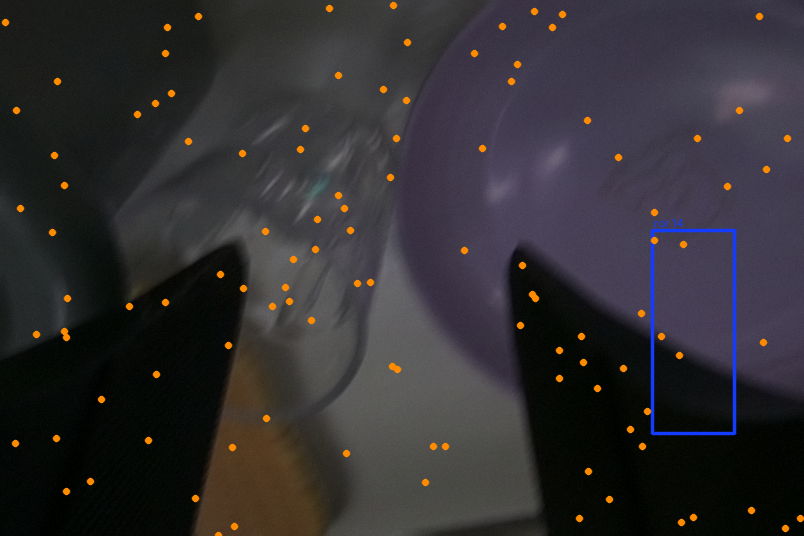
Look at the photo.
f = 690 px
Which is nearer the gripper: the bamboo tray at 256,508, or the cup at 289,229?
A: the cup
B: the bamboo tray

A: the cup

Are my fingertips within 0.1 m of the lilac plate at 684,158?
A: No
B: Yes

A: No

